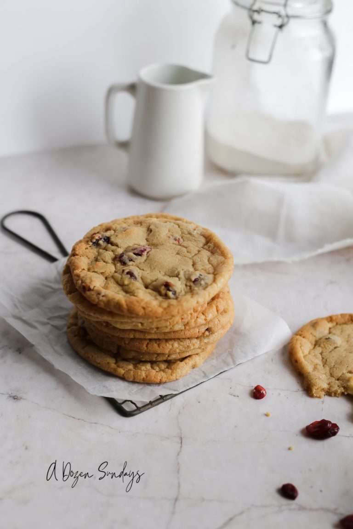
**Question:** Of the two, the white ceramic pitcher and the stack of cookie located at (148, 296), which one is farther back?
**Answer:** The white ceramic pitcher

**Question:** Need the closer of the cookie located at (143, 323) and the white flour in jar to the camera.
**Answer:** The cookie

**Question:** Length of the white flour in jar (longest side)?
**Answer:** Around 0.091 metres

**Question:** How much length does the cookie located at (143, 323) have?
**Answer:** Around 0.089 metres

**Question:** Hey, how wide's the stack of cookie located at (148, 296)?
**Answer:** Around 0.102 metres

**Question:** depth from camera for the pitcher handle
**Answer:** Around 0.698 metres

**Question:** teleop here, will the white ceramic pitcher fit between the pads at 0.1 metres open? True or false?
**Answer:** True

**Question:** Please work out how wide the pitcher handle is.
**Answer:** Around 0.026 metres

